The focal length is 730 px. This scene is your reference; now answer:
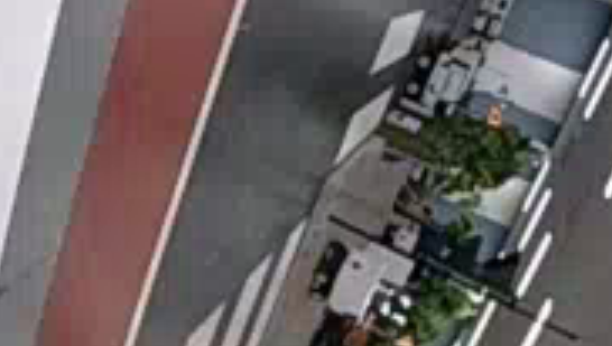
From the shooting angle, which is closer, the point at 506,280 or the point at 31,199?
the point at 31,199

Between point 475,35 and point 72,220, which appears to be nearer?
point 72,220

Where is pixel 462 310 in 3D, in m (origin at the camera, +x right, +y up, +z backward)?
(2.793, -2.455, -13.465)

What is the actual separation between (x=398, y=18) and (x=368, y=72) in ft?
2.024

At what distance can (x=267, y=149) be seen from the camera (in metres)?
4.392

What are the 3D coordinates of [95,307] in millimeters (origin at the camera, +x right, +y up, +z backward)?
(-861, -547, -2991)

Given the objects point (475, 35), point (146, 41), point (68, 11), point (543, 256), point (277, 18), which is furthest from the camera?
point (475, 35)

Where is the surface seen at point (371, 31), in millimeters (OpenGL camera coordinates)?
(523, 1141, -5827)

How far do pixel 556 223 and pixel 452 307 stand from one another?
3.185 meters

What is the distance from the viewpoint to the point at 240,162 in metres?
4.012

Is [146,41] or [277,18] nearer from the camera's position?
[146,41]

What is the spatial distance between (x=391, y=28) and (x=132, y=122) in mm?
4444

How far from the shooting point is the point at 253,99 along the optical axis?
3735mm

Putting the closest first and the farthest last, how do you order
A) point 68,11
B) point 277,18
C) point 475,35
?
point 68,11, point 277,18, point 475,35

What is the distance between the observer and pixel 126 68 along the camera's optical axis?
7.669 ft

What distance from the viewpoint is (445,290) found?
13586mm

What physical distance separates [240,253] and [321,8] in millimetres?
1743

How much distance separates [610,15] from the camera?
46.141 feet

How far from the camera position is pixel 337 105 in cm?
585.4

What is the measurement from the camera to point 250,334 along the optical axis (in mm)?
6361

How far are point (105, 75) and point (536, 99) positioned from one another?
44.975 feet

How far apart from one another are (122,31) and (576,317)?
20.569 feet

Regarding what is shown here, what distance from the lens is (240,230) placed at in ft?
15.257
